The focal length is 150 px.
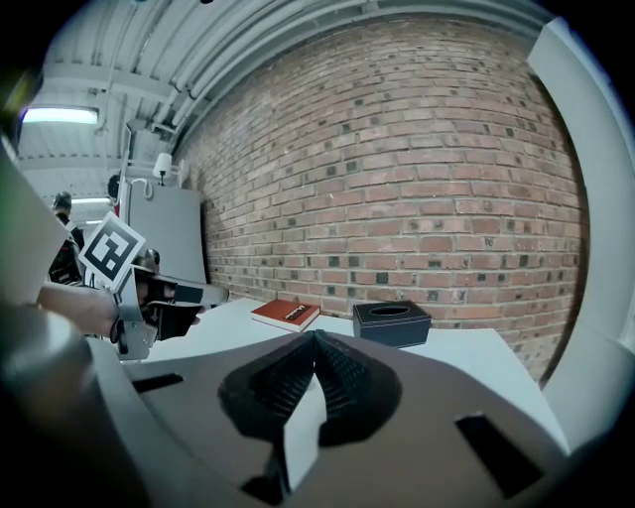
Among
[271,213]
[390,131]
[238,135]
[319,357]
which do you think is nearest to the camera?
[319,357]

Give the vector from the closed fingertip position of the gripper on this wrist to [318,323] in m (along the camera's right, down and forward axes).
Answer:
(0.013, 0.206, 0.425)

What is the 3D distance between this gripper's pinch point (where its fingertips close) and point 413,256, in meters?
0.458

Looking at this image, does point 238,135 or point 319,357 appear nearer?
point 319,357

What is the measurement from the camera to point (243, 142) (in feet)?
2.376

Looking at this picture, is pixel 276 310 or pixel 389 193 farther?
pixel 276 310

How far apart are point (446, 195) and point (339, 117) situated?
0.496m

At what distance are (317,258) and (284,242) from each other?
17.3 cm

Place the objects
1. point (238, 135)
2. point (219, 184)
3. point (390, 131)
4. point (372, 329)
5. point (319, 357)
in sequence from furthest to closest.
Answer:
1. point (219, 184)
2. point (238, 135)
3. point (390, 131)
4. point (372, 329)
5. point (319, 357)

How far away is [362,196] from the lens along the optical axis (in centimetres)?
48.7

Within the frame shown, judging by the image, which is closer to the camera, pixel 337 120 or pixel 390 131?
pixel 390 131

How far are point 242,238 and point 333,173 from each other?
59.1 cm

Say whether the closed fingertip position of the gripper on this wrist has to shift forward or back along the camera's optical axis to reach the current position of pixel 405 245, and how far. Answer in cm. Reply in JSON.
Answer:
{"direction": "forward", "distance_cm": 33.7}

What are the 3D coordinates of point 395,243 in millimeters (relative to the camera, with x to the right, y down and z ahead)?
(255, -37, 458)

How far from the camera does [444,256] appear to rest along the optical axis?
15.27 inches

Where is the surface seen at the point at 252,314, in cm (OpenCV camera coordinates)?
(-26.7, 24.3, 56.4)

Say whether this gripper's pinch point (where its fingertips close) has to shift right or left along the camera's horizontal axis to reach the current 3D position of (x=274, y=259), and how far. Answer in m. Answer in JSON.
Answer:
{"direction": "left", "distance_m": 0.198}

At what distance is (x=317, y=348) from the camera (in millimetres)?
99

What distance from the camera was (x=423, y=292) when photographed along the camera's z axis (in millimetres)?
428

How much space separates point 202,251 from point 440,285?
148.7cm

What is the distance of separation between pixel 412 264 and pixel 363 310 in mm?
217

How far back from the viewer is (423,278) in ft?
1.396

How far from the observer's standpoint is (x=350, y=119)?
0.457 meters

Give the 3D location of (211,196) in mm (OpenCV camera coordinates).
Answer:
(-771, -423, 922)

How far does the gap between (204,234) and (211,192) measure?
328mm

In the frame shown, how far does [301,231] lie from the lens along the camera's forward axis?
611 mm

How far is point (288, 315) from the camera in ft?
1.772
